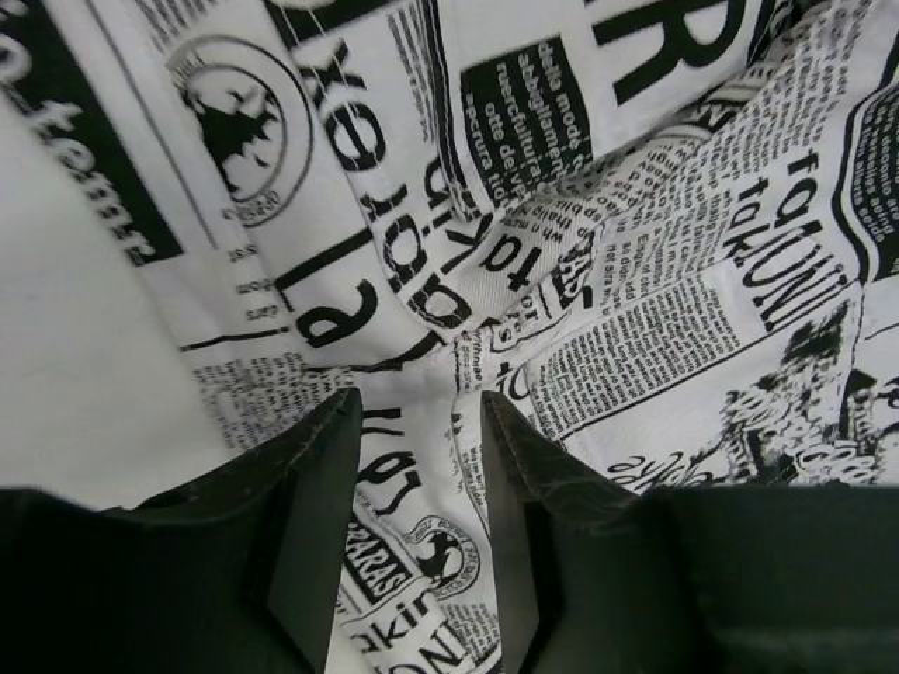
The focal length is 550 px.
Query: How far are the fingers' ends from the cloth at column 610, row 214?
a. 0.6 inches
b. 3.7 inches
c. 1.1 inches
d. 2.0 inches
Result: b. 3.7 inches
